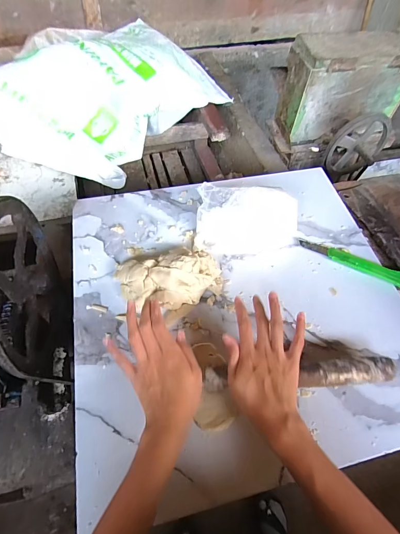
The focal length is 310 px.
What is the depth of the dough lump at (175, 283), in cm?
46.2
